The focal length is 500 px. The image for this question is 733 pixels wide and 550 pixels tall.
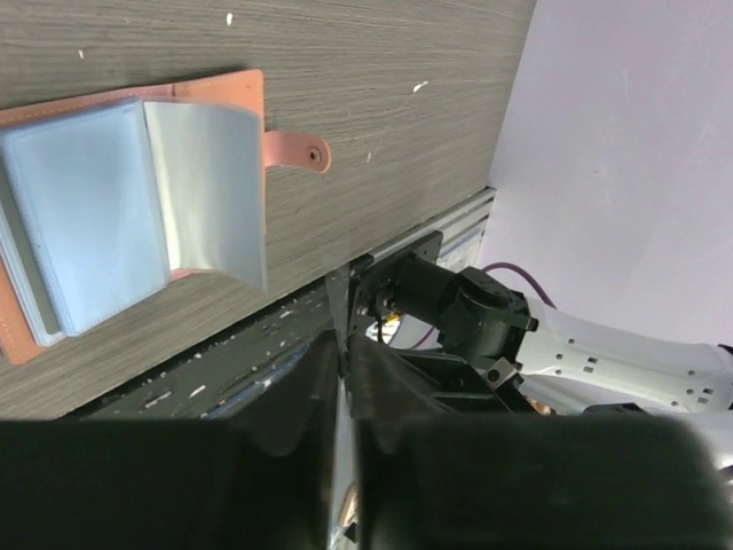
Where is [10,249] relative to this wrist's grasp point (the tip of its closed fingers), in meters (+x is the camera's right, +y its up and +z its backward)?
(-0.131, 0.029, -0.038)

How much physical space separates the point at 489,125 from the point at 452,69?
0.177 meters

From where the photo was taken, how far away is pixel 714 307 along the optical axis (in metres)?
0.665

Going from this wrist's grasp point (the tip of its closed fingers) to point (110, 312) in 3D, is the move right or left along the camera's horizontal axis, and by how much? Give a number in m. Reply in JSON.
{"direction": "left", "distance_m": 0.115}

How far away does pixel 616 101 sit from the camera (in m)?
0.645

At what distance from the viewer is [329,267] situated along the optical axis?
1.412ft

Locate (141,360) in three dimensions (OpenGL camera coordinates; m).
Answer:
(-0.130, -0.049, -0.281)

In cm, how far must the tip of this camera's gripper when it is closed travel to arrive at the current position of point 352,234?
29.8

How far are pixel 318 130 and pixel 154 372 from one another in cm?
19.3

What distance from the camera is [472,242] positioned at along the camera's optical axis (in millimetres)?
772

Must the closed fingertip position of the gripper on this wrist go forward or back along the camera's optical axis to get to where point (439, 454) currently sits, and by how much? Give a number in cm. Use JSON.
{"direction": "back", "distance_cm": 11.4}

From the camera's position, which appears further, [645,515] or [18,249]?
[18,249]

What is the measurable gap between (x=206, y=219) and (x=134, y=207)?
0.130 feet

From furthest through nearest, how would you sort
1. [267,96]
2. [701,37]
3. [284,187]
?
[701,37] → [284,187] → [267,96]

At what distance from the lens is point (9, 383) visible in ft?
0.710

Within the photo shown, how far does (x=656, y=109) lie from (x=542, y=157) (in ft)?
0.490

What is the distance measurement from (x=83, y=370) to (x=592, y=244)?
26.69 inches

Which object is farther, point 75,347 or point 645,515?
point 75,347

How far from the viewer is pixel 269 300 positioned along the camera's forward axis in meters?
0.371

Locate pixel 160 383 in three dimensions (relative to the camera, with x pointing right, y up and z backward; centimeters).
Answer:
(-12.7, -6.7, -30.1)

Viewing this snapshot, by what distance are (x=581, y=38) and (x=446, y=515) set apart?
73.8 centimetres

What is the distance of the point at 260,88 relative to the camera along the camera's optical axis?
268mm

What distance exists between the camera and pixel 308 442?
76mm

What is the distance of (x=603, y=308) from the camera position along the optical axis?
0.749 metres

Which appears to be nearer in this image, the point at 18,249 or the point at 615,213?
the point at 18,249

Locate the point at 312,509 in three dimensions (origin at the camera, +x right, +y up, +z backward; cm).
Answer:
(-0.9, -3.8, -7.9)

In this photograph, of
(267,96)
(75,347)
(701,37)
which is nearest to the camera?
(75,347)
